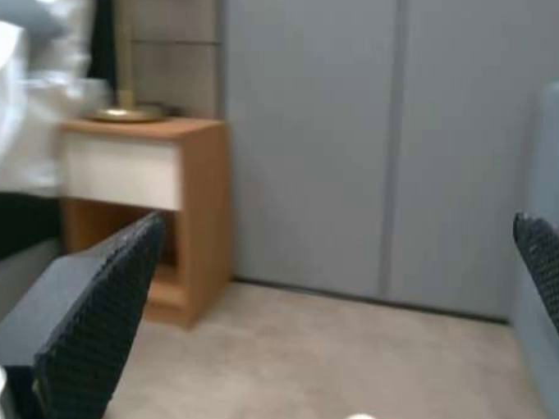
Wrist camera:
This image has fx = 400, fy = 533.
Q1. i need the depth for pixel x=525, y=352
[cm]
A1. 99.2

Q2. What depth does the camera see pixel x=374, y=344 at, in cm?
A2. 112.4

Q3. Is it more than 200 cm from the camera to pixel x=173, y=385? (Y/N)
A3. N

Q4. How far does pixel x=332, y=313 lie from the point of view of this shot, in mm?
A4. 1269

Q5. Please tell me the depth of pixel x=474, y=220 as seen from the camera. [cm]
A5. 119.5

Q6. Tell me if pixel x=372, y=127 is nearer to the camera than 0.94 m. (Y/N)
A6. N

